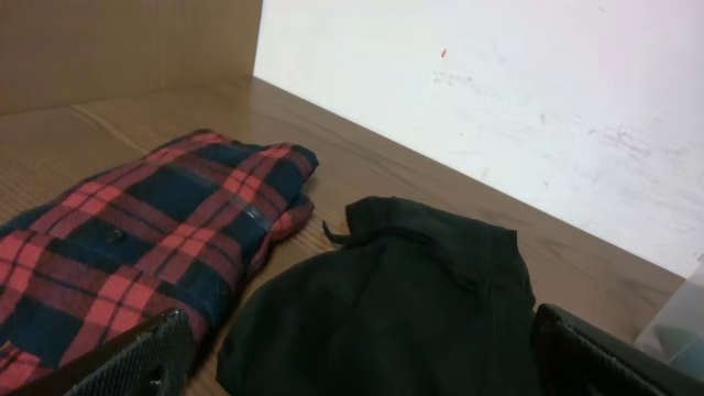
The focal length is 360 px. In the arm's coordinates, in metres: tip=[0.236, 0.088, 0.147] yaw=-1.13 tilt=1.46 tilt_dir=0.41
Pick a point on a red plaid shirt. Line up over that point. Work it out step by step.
Red plaid shirt: pixel (147, 242)
Where the gripper would land: below the picture
Error right in the picture: about -0.110 m
Error up in the picture: about 0.123 m
Picture right, in the arm's axes = (cos(yaw), sin(yaw)) = (cos(-1.13), sin(-1.13)) = (0.427, -0.904)
Picture up, in the arm's axes = (-sin(yaw), cos(yaw)) = (0.904, 0.427)
Move = error right * picture right + error up * picture up = -0.110 * (0.427, -0.904) + 0.123 * (0.904, 0.427) = (0.064, 0.152) m
New position = tip + move = (0.236, 0.088) + (0.064, 0.152) = (0.300, 0.240) m
Distance to move = sqrt(0.064^2 + 0.152^2) = 0.165 m
Already lined up (within 0.02 m)? 0.165 >= 0.02, so no
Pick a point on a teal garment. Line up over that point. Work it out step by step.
Teal garment: pixel (397, 317)
Where the gripper would land: below the picture
Error right in the picture: about 0.067 m
Error up in the picture: about 0.104 m
Picture right, in the arm's axes = (cos(yaw), sin(yaw)) = (cos(-1.13), sin(-1.13)) = (0.427, -0.904)
Picture up, in the arm's axes = (-sin(yaw), cos(yaw)) = (0.904, 0.427)
Move = error right * picture right + error up * picture up = 0.067 * (0.427, -0.904) + 0.104 * (0.904, 0.427) = (0.123, -0.016) m
New position = tip + move = (0.236, 0.088) + (0.123, -0.016) = (0.359, 0.072) m
Distance to move = sqrt(0.123^2 + (-0.016)^2) = 0.124 m
Already lined up (within 0.02 m)? 0.124 >= 0.02, so no
